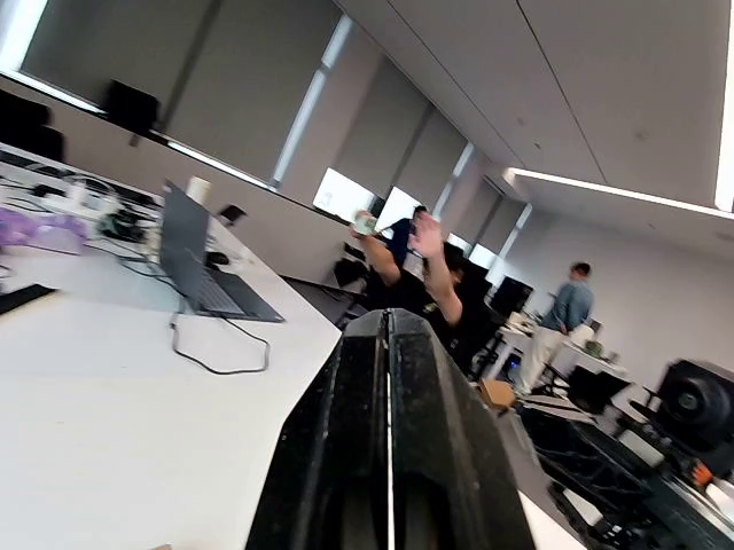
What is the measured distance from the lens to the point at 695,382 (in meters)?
0.176

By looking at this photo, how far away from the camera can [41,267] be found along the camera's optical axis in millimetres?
663

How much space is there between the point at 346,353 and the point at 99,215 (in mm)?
1183

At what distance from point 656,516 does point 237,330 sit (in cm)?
77.0

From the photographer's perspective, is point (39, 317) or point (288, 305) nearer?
point (39, 317)

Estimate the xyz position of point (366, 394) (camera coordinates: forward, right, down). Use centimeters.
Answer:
(6.2, -0.2, 1.7)

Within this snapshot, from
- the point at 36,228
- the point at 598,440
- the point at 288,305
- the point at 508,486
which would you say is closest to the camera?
the point at 508,486

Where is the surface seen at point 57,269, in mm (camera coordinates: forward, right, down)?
(680, -627, -55)

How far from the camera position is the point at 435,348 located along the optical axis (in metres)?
0.072

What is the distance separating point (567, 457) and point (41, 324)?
0.696m

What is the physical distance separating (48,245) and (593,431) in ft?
3.279

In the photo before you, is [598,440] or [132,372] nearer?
[598,440]

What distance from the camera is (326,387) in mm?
65

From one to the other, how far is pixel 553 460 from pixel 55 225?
989 mm

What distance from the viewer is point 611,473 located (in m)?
0.164

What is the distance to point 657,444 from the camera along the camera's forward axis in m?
0.177

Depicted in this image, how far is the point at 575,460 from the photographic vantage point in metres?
0.169

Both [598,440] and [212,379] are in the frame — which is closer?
[598,440]

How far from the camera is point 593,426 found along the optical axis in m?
0.167

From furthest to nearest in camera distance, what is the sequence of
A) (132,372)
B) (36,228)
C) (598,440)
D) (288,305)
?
1. (288,305)
2. (36,228)
3. (132,372)
4. (598,440)

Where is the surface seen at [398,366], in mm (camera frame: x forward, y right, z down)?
(68, 4, 13)

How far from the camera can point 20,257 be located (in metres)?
0.660

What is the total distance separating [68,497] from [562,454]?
42.9 cm
